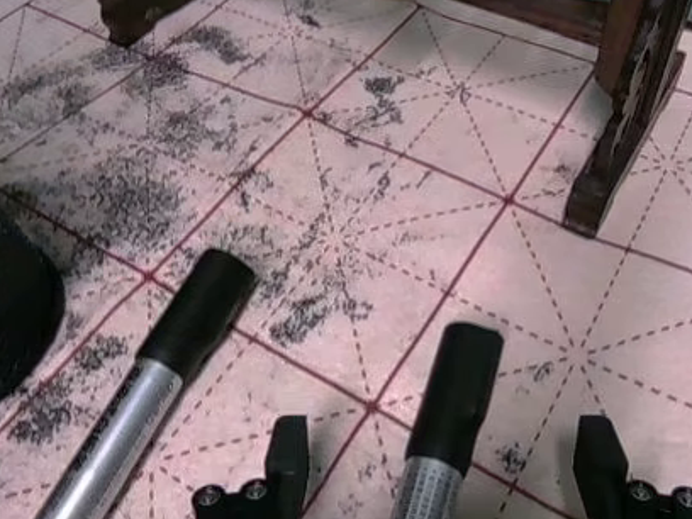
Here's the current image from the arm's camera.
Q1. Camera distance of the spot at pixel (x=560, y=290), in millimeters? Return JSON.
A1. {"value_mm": 239}

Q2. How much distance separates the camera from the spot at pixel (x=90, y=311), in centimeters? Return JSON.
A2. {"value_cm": 25.8}

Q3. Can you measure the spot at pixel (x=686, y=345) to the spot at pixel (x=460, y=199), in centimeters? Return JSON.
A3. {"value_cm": 10.1}

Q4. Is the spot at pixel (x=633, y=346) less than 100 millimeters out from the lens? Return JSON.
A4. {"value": false}

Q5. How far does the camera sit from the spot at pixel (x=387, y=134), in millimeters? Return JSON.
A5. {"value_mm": 297}

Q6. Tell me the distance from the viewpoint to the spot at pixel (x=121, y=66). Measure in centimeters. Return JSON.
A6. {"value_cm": 34.8}

